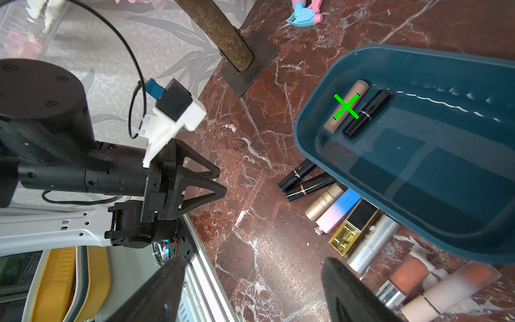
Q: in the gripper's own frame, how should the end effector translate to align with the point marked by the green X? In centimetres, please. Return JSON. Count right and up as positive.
{"right_cm": 14.8, "up_cm": 3.4}
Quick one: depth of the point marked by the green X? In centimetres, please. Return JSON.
{"result_cm": 28.6}
